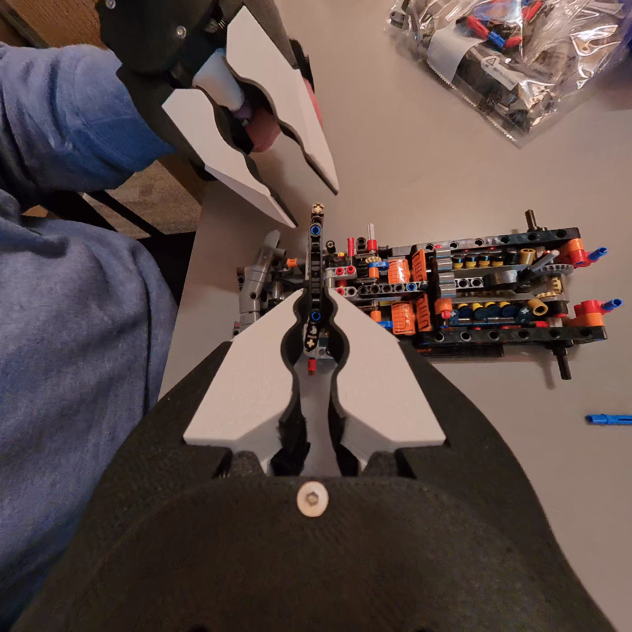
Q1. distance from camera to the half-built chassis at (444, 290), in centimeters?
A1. approximately 15.1 centimeters

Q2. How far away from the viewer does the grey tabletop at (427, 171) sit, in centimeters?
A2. approximately 23.8 centimeters

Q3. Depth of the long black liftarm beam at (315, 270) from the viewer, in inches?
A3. approximately 5.9 inches

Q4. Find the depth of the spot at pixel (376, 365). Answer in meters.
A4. approximately 0.085 meters

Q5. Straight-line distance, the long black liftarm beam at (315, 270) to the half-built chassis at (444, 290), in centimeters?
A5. approximately 7.4 centimeters

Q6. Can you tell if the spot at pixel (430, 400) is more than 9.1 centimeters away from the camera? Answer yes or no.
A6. no

